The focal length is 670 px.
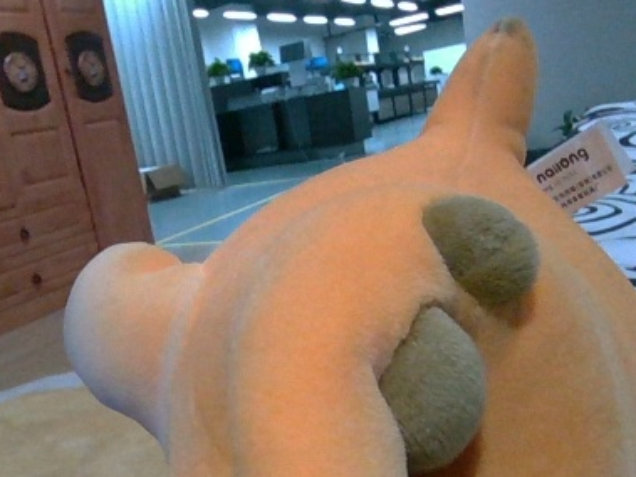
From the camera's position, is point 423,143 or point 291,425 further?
point 423,143

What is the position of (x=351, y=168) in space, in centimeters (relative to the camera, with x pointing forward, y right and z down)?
(16.6, 0.8, -1.7)

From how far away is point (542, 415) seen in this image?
102 millimetres

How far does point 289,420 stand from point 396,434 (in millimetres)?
12

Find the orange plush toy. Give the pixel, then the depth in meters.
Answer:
(388, 324), 0.082 meters

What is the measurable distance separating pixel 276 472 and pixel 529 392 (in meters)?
0.05

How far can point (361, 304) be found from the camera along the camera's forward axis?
8.2 cm

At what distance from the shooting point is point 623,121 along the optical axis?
111.5 centimetres

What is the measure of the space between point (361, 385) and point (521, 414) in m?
0.04

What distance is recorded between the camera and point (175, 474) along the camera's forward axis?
108mm

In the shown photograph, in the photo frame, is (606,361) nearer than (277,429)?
No

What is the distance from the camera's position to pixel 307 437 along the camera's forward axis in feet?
0.23

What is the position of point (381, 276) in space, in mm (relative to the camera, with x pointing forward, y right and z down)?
(86, 8, 5)

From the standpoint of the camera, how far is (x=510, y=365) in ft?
0.33

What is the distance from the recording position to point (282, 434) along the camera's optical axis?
69mm

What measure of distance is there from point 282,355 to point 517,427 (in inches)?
1.76

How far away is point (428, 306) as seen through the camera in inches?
3.55

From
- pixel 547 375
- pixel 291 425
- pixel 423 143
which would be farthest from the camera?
pixel 423 143
